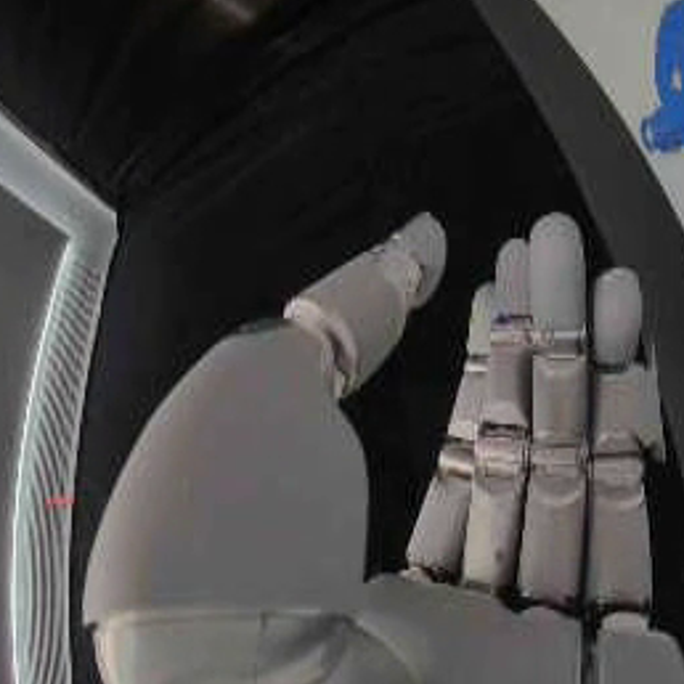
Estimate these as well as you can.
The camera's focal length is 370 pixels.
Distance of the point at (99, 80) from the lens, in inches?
45.1 in.
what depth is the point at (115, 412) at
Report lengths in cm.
116.6 cm.
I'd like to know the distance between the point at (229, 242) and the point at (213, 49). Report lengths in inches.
25.1 in.
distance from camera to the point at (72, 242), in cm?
140.8 cm.
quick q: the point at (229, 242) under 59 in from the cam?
Yes.
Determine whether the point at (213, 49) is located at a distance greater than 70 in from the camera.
No.
